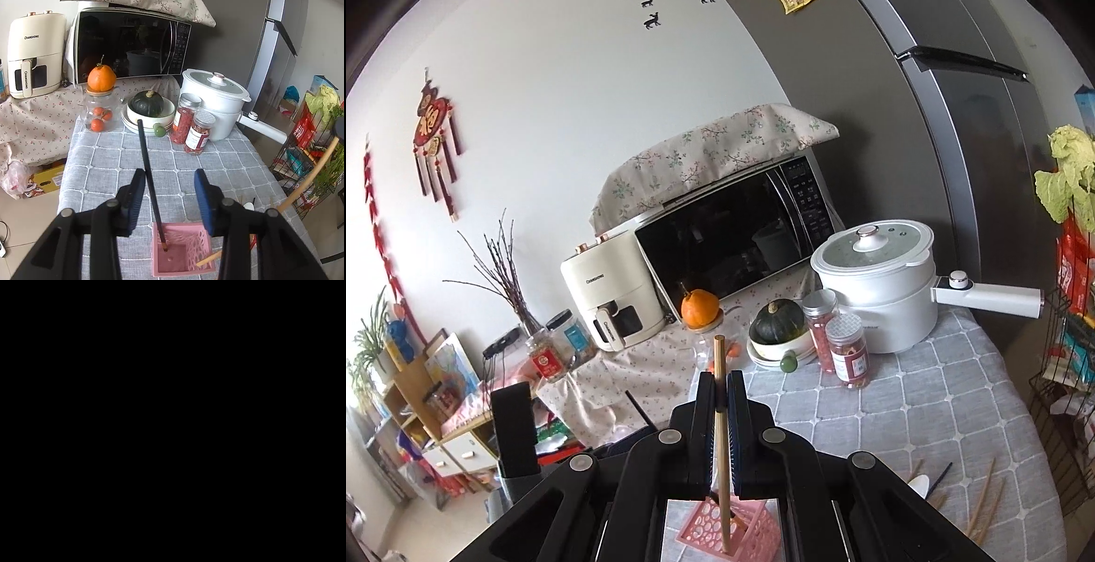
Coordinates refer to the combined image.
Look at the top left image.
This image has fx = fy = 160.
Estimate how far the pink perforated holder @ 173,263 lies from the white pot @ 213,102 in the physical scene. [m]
0.394m or so.

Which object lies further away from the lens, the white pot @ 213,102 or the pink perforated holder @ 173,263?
That would be the white pot.

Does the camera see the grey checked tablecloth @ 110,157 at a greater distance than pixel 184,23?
No.

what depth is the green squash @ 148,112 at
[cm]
That's 43.2cm.

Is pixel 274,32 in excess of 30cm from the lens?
Yes.

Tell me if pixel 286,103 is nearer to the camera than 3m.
Yes.

